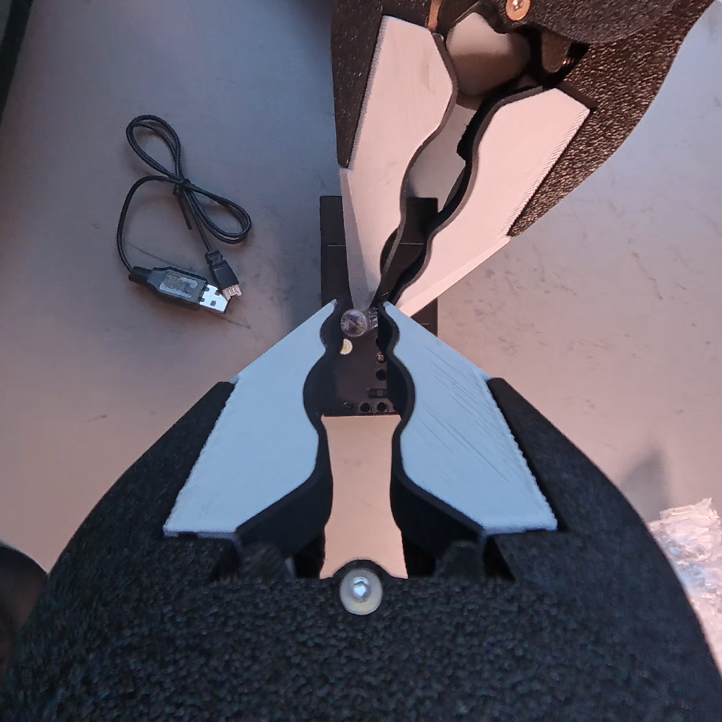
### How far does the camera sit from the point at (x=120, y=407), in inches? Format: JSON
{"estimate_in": 8}

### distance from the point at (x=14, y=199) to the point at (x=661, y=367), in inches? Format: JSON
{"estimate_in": 14}

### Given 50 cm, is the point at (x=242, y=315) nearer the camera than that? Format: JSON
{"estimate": true}

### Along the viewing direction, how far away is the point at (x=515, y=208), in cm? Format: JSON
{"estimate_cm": 12}

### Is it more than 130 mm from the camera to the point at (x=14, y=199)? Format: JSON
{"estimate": true}

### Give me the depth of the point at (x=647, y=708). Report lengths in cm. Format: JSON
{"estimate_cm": 4}

